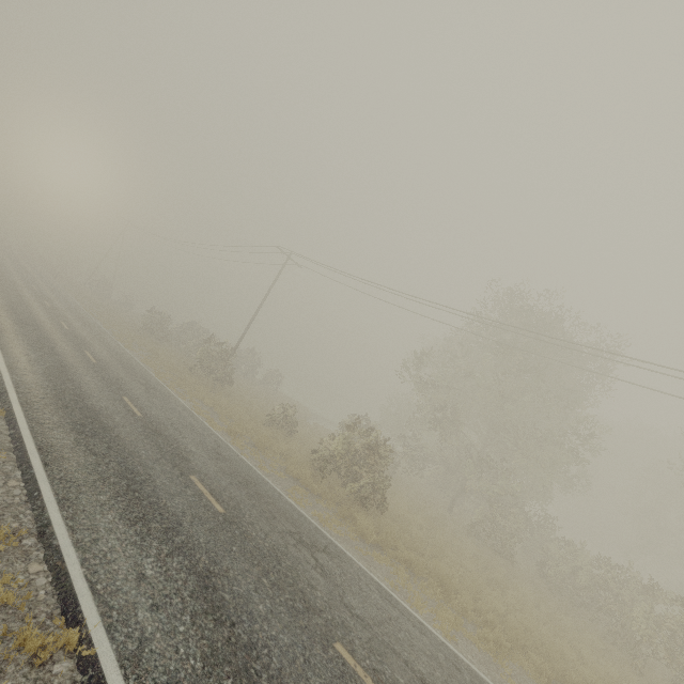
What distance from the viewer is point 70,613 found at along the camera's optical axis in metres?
4.80

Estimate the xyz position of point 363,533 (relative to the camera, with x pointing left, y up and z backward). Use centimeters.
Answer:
(-81, -706, -1259)

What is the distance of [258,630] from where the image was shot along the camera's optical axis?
5875 millimetres

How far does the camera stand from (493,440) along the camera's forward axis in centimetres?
2330

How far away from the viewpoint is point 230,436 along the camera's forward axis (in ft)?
54.0

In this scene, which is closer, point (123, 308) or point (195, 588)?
point (195, 588)

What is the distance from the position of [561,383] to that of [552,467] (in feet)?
18.3

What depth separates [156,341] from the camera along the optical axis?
31969 millimetres

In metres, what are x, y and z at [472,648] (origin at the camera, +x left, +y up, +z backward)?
(-3.51, -8.20, -9.16)

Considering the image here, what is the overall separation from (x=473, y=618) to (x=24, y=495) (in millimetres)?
12427

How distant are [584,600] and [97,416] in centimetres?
2377

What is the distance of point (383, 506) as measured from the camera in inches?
584

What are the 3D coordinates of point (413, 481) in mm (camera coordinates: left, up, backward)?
(-5718, -11221, -27516)

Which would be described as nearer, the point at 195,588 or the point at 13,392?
the point at 195,588

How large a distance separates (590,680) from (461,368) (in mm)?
17042

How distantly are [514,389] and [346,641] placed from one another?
56.2 ft

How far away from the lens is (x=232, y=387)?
27516 millimetres

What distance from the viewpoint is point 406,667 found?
22.2ft

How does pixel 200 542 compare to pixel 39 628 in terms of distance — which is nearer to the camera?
pixel 39 628

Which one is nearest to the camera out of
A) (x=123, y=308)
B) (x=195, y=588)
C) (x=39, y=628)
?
(x=39, y=628)

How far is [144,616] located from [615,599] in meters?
20.4

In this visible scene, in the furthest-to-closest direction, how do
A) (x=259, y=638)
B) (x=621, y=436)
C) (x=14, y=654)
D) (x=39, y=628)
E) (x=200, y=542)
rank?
(x=621, y=436), (x=200, y=542), (x=259, y=638), (x=39, y=628), (x=14, y=654)
